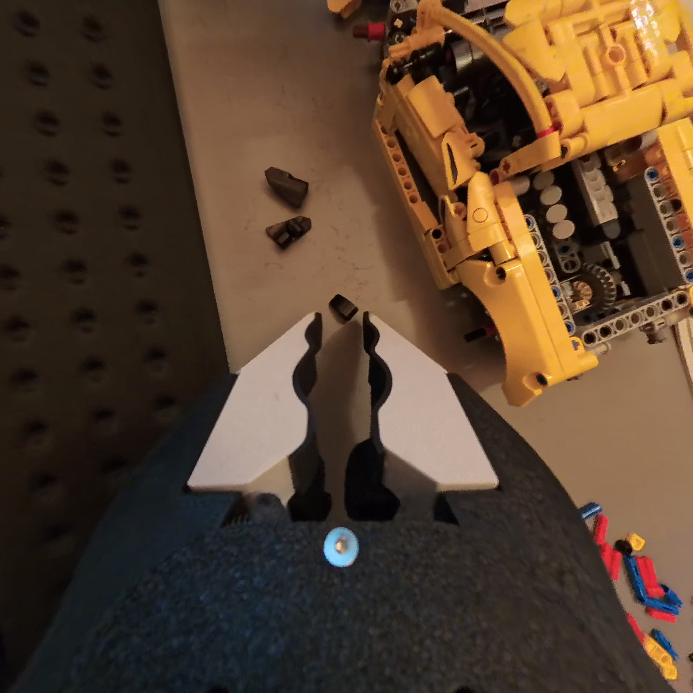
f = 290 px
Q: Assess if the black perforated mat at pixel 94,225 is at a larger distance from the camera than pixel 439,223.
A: no
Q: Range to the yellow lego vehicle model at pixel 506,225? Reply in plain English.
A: Maybe 12.0cm.
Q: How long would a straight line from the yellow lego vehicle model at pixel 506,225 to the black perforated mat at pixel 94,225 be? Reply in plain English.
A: roughly 17.7cm
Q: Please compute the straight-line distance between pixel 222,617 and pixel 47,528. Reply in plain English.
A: 13.4cm
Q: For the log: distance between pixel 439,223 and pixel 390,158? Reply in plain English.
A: I get 4.3cm.
